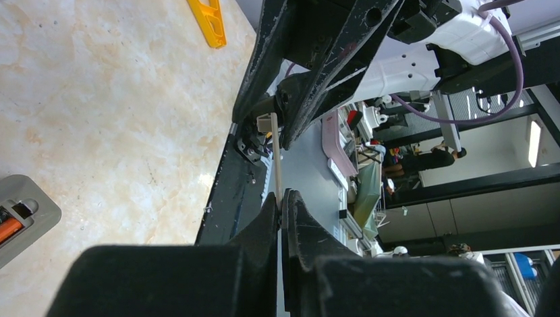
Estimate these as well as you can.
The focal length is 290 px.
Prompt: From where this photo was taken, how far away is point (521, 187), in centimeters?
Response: 362.5 centimeters

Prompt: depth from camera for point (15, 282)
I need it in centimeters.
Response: 21.8 centimeters

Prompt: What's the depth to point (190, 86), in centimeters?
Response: 44.5 centimeters

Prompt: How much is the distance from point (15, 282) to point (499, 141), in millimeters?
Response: 5184 millimeters

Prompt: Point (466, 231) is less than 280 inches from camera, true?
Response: yes

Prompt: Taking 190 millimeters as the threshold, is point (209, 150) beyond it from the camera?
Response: yes

